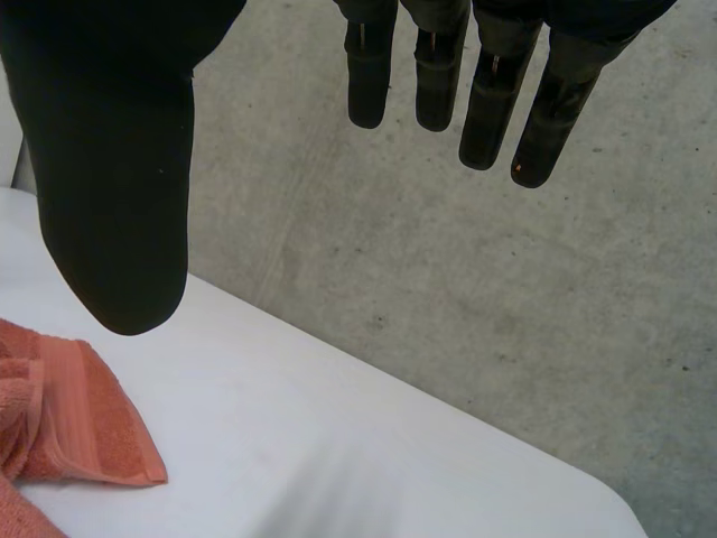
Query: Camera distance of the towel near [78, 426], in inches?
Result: 12.9 inches
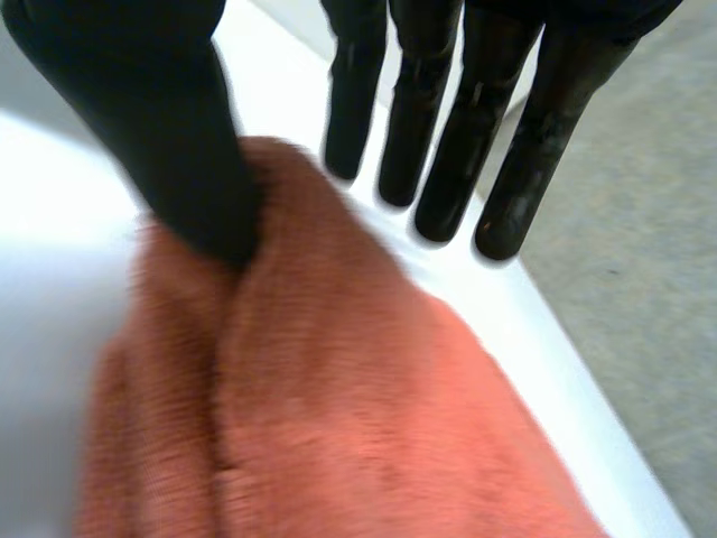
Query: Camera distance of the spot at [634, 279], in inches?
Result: 23.3 inches
